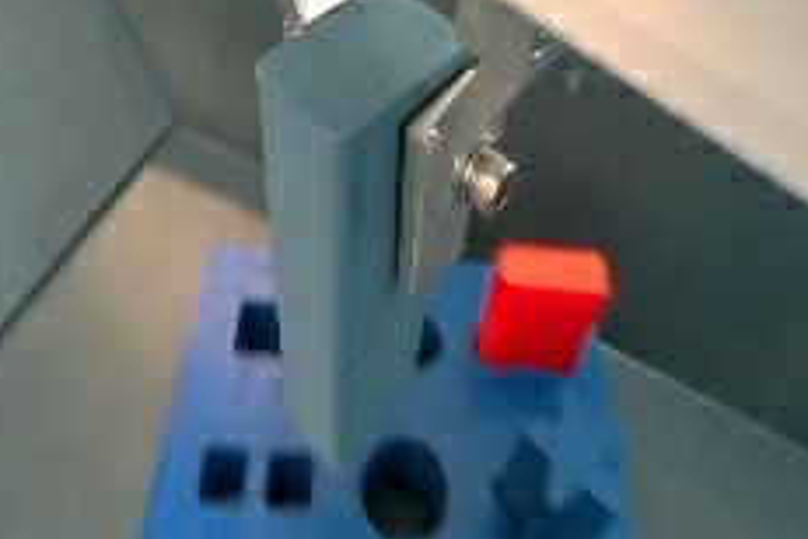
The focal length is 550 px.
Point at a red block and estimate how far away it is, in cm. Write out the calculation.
Pixel: (543, 306)
Edge pixels: (487, 302), (599, 314)
Span in the image = sqrt((599 - 487)**2 + (314 - 302)**2) = 113 px
Actual span ~ 5.3 cm
Distance = focal length * actual span / span in the image = 550 * 5.3 / 113 = 25.8 cm
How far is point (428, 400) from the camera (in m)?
0.29
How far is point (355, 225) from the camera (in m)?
0.12
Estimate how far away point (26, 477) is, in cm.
31.8
